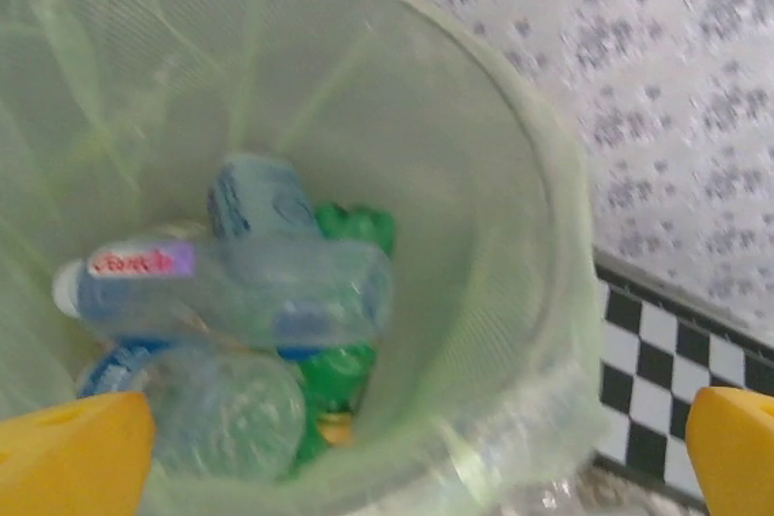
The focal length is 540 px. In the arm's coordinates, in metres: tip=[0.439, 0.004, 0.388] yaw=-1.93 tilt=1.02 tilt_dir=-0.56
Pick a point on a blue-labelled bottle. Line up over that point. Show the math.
Blue-labelled bottle: pixel (262, 203)
Where the gripper would land: (325, 476)
Gap right in the image ≈ -0.036 m
Gap up in the image ≈ 0.164 m
Image right, in the arm's axes = (cos(yaw), sin(yaw)) = (cos(-1.93), sin(-1.93)) = (-0.352, -0.936)
Image up, in the arm's axes = (-sin(yaw), cos(yaw)) = (0.936, -0.352)
Move = gap right × image right + gap up × image up = -0.036 × (-0.352, -0.936) + 0.164 × (0.936, -0.352) = (0.166, -0.024) m
Target = tip + move = (0.439, 0.004) + (0.166, -0.024) = (0.605, -0.020) m
Length of the move = √(0.166² + (-0.024)²) = 0.168 m
Lined up to begin with (within 0.02 m)? 0.168 ≥ 0.02, so no
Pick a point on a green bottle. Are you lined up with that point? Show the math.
Green bottle: pixel (353, 228)
Where the gripper would land: (325, 476)
Gap right in the image ≈ 0.026 m
Gap up in the image ≈ 0.167 m
Image right, in the arm's axes = (cos(yaw), sin(yaw)) = (cos(-1.93), sin(-1.93)) = (-0.352, -0.936)
Image up, in the arm's axes = (-sin(yaw), cos(yaw)) = (0.936, -0.352)
Move = gap right × image right + gap up × image up = 0.026 × (-0.352, -0.936) + 0.167 × (0.936, -0.352) = (0.147, -0.083) m
Target = tip + move = (0.439, 0.004) + (0.147, -0.083) = (0.586, -0.079) m
Length of the move = √(0.147² + (-0.083)²) = 0.169 m
Lined up (within 0.02 m)? 0.169 ≥ 0.02, so no
